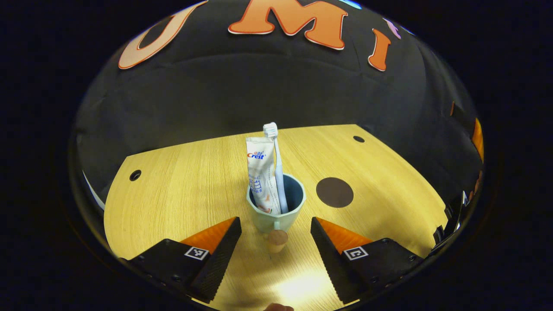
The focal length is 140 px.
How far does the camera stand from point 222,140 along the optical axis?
19.25 inches

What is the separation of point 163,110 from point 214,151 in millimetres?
244

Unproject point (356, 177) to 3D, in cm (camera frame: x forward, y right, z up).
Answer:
(35.7, 24.0, -6.7)

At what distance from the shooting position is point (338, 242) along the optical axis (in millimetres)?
84

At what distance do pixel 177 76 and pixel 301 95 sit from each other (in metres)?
0.417

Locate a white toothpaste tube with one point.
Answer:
[261, 175]

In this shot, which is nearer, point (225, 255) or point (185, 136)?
point (225, 255)

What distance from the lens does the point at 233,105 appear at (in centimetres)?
39.6

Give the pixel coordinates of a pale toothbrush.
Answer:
[276,164]

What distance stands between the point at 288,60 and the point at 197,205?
1.692ft

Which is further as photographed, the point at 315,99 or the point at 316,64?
the point at 315,99

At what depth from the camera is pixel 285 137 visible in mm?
507

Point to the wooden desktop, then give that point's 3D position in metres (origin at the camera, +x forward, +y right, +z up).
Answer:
(181,194), at (0.277, -0.235, -0.104)

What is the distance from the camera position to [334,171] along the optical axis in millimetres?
380

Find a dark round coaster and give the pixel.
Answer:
(335, 192)

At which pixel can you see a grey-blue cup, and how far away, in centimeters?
[266,222], 17.4 centimeters

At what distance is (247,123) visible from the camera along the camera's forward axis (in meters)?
0.465

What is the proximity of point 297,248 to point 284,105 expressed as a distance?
474 mm

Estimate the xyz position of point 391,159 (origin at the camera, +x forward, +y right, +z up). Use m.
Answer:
(0.443, 0.501, -0.008)

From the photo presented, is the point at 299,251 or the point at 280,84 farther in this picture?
the point at 280,84

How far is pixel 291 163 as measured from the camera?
398 millimetres

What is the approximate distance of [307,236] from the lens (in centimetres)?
22.2
